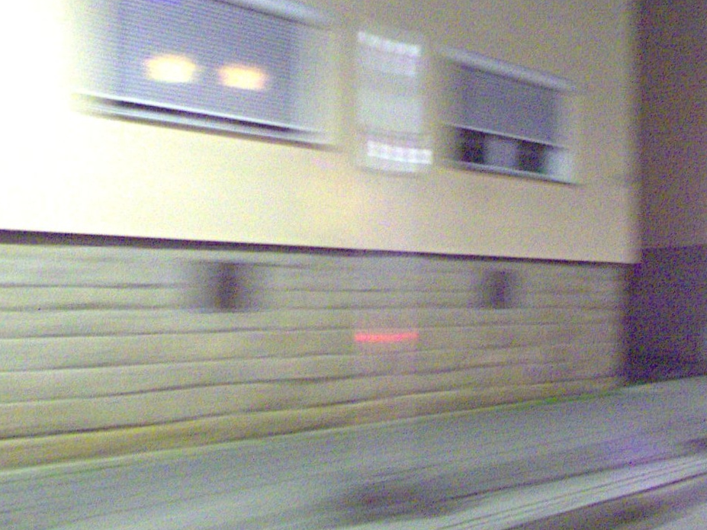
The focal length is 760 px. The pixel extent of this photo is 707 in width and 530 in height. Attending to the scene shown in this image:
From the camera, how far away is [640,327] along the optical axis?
14.5 meters

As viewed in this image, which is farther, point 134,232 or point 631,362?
point 631,362

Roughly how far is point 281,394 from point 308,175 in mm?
2089

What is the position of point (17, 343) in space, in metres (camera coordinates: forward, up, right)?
(6.24, -0.59, -2.58)

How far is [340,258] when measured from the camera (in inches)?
309

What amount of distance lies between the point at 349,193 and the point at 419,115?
50.8 inches

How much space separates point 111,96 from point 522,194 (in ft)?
16.0

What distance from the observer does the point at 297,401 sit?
755 centimetres

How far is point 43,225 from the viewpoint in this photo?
630 cm

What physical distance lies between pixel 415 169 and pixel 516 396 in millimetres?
2997

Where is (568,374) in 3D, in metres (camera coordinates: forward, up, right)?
(9.72, -1.39, 2.84)

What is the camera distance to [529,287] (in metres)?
9.34

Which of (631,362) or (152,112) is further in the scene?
(631,362)

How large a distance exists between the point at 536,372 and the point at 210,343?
4.33 m

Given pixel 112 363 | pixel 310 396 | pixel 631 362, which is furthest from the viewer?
pixel 631 362

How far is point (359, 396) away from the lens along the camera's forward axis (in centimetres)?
799

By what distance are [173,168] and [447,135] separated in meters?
3.21

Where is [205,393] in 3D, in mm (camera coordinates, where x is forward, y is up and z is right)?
(7015, -1112, -1314)

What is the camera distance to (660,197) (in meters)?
14.1

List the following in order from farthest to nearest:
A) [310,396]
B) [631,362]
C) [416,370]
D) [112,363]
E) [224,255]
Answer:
[631,362]
[416,370]
[310,396]
[224,255]
[112,363]

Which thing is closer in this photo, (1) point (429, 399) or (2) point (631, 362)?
(1) point (429, 399)

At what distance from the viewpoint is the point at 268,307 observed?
24.2 ft

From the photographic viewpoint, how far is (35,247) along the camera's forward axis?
6344 millimetres
